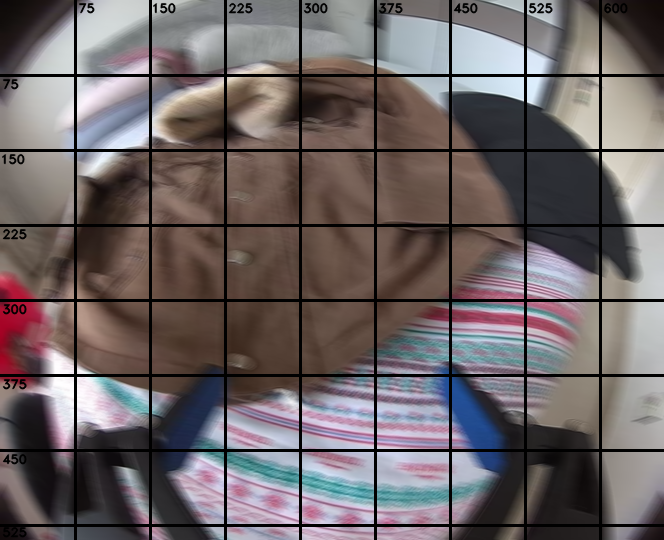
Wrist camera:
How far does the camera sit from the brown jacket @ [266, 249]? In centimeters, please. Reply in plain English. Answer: The brown jacket @ [266, 249] has a depth from the camera of 25.5 cm.
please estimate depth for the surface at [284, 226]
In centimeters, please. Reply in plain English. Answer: The z-distance from the camera to the surface at [284, 226] is 27.1 cm.
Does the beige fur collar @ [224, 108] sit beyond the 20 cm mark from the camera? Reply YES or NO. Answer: YES
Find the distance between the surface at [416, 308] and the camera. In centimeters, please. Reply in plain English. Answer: The surface at [416, 308] has a depth from the camera of 19.5 cm.
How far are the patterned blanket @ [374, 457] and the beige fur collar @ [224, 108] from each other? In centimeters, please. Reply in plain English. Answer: In the real scene, the patterned blanket @ [374, 457] and the beige fur collar @ [224, 108] are separated by 52.3 cm, point to point.
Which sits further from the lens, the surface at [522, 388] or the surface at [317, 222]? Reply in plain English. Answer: Measured from the camera, the farther of the surface at [317, 222] and the surface at [522, 388] is the surface at [317, 222].
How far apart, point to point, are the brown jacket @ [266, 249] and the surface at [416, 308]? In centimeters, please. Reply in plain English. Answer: From the brown jacket @ [266, 249] to the surface at [416, 308] it is 15.7 cm.
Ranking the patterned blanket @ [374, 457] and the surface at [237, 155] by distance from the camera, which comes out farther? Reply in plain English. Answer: In terms of distance to the camera, between the patterned blanket @ [374, 457] and the surface at [237, 155] the larger belongs to the surface at [237, 155].
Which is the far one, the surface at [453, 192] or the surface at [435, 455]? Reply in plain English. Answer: Ranking the surface at [453, 192] and the surface at [435, 455] by depth, the farther comes out as the surface at [453, 192].
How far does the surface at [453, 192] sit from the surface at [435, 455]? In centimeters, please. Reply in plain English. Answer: The real-world distance between the surface at [435, 455] and the surface at [453, 192] is approximately 25.1 cm.
